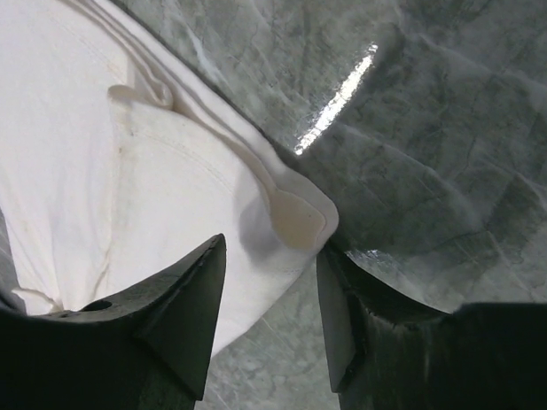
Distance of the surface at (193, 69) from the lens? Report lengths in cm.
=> 13.6 centimeters.
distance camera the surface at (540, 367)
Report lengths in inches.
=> Looks like 1.2 inches.
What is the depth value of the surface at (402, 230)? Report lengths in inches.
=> That's 4.9 inches.
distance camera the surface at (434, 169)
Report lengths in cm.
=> I'd estimate 10.7 centimeters.
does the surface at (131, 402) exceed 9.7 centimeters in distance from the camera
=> no
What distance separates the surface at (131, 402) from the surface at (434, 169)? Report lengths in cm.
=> Close to 10.0 centimeters.
